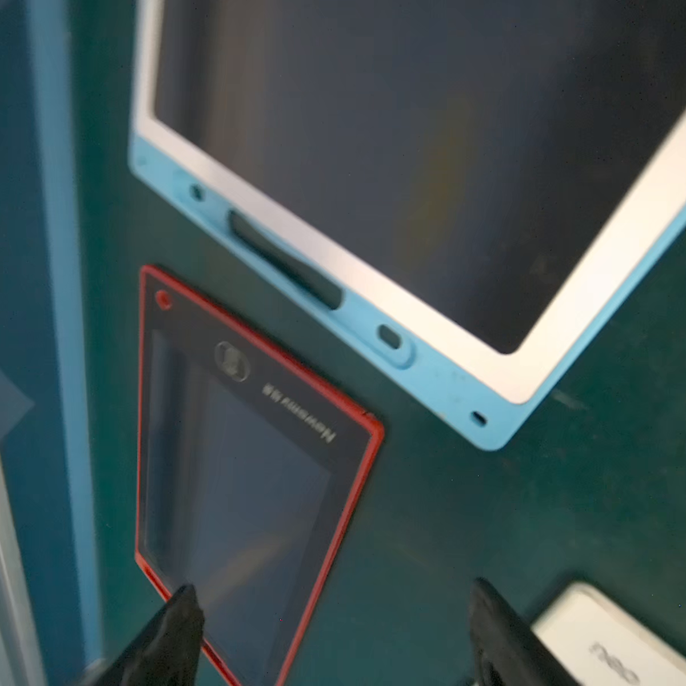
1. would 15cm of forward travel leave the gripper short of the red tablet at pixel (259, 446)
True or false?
False.
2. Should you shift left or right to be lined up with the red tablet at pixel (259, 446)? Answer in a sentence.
From the hand's current position, the red tablet at pixel (259, 446) is to the left.
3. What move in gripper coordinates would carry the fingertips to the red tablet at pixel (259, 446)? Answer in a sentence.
Using the gripper's own axes, the move from the fingertips to the red tablet at pixel (259, 446) is 3.3cm to the left, 2.1cm down and 8.0cm forward.
